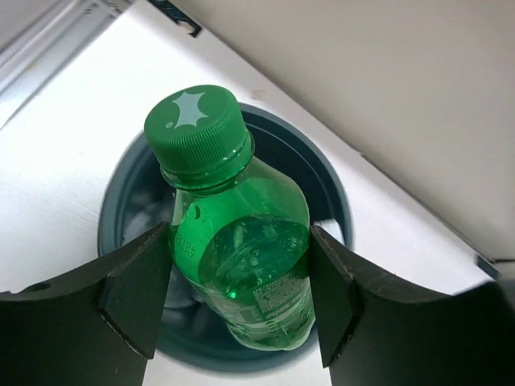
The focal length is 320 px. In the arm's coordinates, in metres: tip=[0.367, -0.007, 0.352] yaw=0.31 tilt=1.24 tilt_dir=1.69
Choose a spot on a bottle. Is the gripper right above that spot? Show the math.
Bottle: at (238, 240)
Where the gripper would land: (240, 231)
Error right in the picture ~ -0.016 m
Error up in the picture ~ -0.011 m
Picture right, in the arm's axes = (cos(yaw), sin(yaw)) = (cos(0.31), sin(0.31)) = (0.952, 0.305)
Picture up, in the arm's axes = (-sin(yaw), cos(yaw)) = (-0.305, 0.952)
Move = error right * picture right + error up * picture up = -0.016 * (0.952, 0.305) + (-0.011) * (-0.305, 0.952) = (-0.012, -0.015) m
New position = tip + move = (0.367, -0.007) + (-0.012, -0.015) = (0.355, -0.022) m
Length of the move = sqrt((-0.012)**2 + (-0.015)**2) = 0.019 m
Lined up (within 0.02 m)? 0.019 < 0.02, so yes
